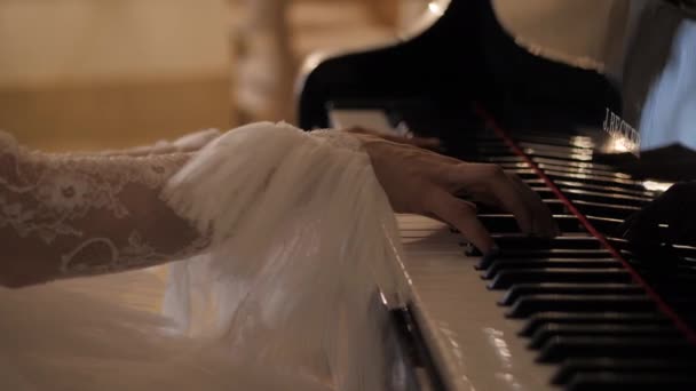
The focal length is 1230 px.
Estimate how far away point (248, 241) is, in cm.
80.6
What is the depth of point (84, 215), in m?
0.77
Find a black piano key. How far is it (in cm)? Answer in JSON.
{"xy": [615, 348], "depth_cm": 68.7}
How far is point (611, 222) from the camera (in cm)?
84.3
